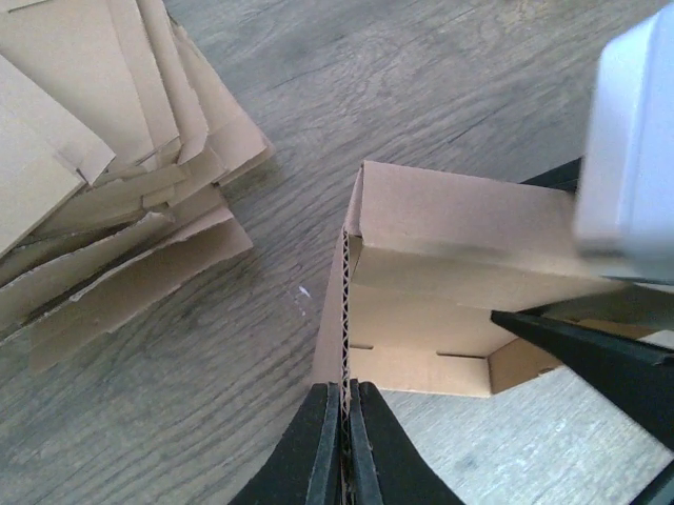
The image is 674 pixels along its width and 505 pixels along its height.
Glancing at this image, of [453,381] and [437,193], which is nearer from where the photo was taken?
[437,193]

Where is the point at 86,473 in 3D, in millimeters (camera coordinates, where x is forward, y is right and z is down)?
(287, -179, 153)

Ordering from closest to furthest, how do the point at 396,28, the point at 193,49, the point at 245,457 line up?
the point at 245,457 < the point at 193,49 < the point at 396,28

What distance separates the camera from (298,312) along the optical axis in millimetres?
326

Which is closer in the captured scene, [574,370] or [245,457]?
[574,370]

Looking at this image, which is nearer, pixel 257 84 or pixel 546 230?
pixel 546 230

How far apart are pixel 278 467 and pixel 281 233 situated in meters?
0.296

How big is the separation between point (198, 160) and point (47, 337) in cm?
17.5

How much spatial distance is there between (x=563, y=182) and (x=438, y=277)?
0.175 feet

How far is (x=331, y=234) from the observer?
0.347 metres

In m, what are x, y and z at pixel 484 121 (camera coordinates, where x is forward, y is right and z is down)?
(0.386, 0.135, -0.127)

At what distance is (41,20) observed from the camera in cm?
38.2

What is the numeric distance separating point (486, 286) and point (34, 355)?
0.315m

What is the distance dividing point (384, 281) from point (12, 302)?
262 millimetres

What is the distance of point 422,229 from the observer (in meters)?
0.122

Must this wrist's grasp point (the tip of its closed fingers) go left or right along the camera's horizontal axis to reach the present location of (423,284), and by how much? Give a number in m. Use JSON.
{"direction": "right", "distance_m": 0.028}

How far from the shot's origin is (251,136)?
35.1 centimetres

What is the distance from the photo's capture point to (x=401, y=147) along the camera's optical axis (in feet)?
1.229

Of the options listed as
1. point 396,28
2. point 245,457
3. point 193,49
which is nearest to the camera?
point 245,457

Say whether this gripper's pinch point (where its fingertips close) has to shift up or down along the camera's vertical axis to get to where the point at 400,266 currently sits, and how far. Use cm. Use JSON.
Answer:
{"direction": "up", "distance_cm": 3.1}

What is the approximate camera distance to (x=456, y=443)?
0.299 metres

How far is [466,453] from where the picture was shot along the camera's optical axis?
29.7 centimetres

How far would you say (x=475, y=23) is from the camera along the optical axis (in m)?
0.422

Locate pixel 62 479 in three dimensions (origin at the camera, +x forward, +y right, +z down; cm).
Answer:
(28.5, -19.5, 15.6)

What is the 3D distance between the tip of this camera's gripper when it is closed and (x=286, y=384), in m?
0.226

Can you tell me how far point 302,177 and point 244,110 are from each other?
8.9cm

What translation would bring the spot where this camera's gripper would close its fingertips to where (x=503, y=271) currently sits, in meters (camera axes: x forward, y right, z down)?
(0.033, 0.050, -0.030)
